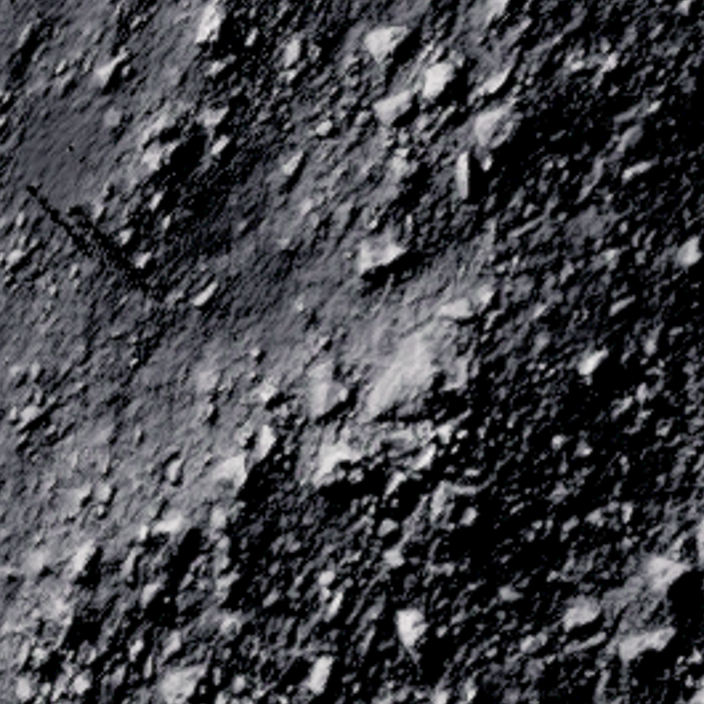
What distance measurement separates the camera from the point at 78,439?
5.01 ft

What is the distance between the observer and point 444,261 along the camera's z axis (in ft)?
4.14

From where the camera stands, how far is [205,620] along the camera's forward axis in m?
1.30

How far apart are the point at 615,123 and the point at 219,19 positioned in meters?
0.83

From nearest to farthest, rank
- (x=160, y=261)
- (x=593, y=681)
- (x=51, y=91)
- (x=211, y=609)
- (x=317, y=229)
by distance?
(x=593, y=681) < (x=211, y=609) < (x=317, y=229) < (x=160, y=261) < (x=51, y=91)

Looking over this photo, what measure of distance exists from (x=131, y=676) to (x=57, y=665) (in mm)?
169

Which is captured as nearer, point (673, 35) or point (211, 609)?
point (673, 35)

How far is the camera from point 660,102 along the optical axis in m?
1.17

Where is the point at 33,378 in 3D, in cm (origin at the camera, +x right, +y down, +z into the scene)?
(-64, 5, 163)

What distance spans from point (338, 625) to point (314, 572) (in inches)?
3.1

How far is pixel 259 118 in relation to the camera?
59.6 inches

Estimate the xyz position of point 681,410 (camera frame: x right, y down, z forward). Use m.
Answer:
(0.38, 0.07, 1.07)

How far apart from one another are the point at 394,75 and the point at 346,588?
2.65ft

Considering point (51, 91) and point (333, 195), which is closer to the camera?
point (333, 195)

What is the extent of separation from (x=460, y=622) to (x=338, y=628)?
0.18 metres

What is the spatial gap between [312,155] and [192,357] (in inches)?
15.8

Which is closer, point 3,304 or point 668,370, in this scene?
point 668,370

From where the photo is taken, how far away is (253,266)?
1431mm

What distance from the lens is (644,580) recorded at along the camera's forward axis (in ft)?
3.42

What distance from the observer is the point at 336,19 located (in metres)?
1.48

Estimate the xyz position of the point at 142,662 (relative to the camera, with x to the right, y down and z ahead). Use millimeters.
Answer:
(-339, 490, 1336)

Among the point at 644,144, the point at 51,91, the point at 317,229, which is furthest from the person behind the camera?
the point at 51,91

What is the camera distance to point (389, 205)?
133 cm
